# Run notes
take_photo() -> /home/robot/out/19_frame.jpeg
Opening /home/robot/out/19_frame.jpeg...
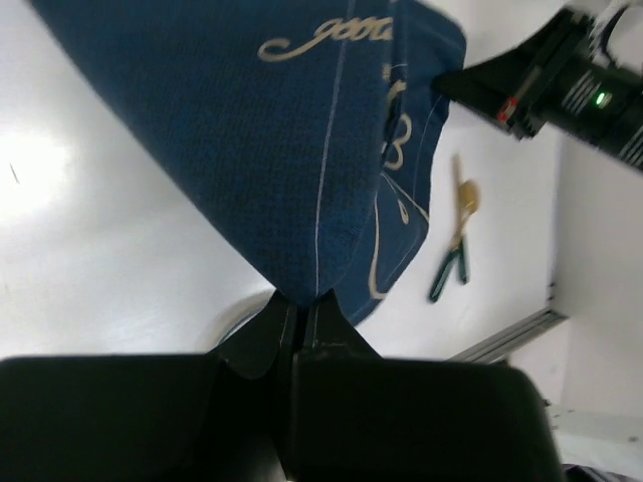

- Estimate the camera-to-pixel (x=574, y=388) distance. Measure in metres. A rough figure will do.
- Around 0.82 metres.
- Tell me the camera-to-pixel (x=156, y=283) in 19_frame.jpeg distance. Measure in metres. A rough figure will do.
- Around 0.38 metres.
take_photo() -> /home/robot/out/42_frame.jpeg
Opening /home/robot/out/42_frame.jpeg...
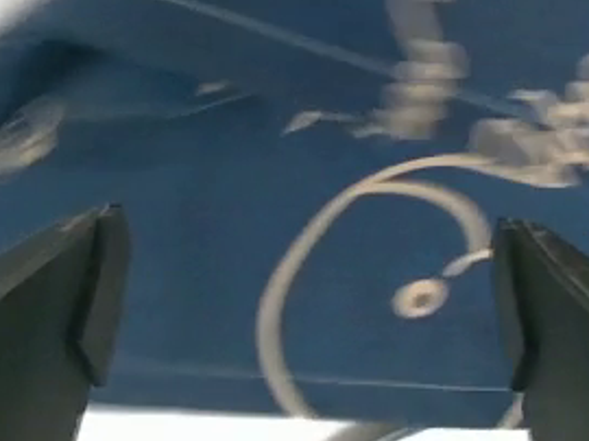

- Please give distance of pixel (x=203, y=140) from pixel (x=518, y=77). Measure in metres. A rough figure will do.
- Around 0.12 metres.
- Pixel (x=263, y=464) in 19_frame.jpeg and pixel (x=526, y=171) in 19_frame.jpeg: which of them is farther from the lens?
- Pixel (x=526, y=171) in 19_frame.jpeg.
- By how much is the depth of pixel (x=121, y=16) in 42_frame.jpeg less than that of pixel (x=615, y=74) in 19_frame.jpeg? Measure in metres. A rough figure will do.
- 0.04 metres.
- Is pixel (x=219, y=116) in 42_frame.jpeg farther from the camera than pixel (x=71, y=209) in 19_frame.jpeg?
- Nope.
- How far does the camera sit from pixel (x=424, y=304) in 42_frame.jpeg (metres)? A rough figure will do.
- Around 0.36 metres.
